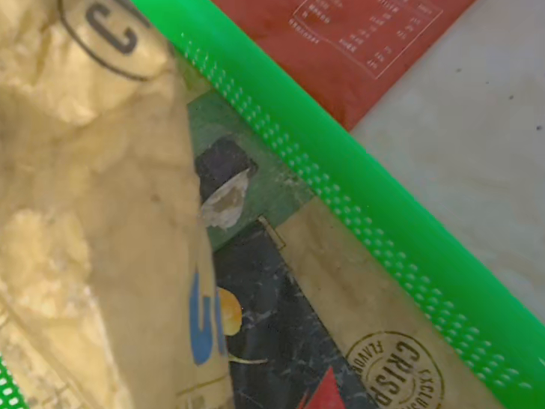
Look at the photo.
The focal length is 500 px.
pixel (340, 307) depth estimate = 28 centimetres.
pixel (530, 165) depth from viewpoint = 35 centimetres.
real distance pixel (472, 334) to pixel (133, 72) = 23 centimetres.
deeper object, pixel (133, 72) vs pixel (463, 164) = Pixel (463, 164).
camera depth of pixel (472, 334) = 27 centimetres.
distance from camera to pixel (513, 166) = 35 centimetres.
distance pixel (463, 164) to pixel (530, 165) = 3 centimetres.
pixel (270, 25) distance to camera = 37 centimetres.
